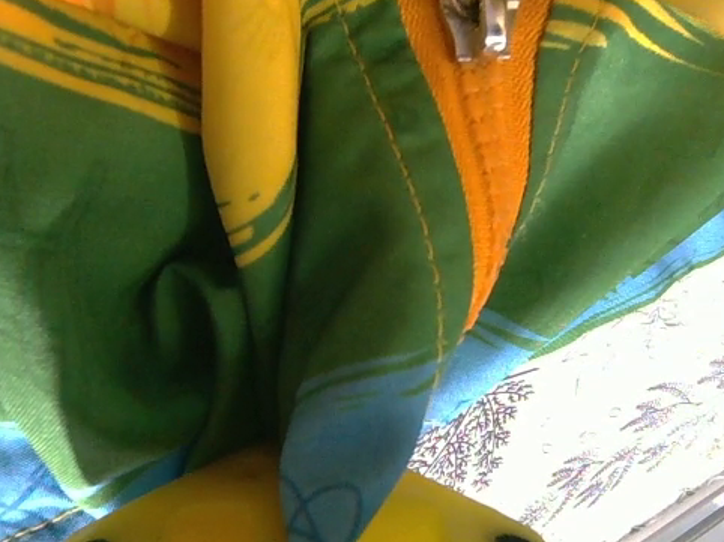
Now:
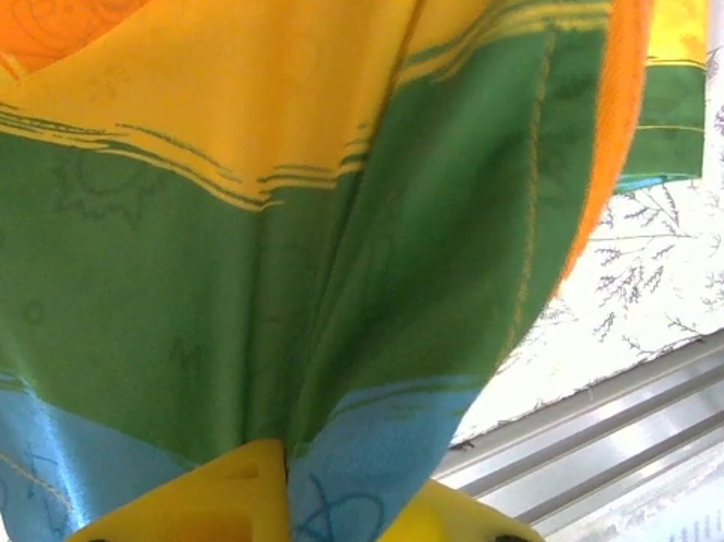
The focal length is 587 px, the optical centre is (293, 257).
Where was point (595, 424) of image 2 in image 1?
out of view
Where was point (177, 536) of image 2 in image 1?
on the gripper
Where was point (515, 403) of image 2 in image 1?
[656, 500]
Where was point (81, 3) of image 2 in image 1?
out of view
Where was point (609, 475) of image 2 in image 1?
out of view
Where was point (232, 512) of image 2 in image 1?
on the gripper
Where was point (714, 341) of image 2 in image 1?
out of view
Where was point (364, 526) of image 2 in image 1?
on the gripper
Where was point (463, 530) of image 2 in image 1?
on the gripper
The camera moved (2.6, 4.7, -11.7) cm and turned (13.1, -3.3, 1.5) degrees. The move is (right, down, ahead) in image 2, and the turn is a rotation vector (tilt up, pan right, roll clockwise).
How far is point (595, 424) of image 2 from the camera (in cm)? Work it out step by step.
Match in image 1: out of view, so can't triangulate
Depth ≈ 30.2 cm
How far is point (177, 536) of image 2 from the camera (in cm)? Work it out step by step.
Match in image 1: it moves with the camera, so can't triangulate
Depth ≈ 6.9 cm
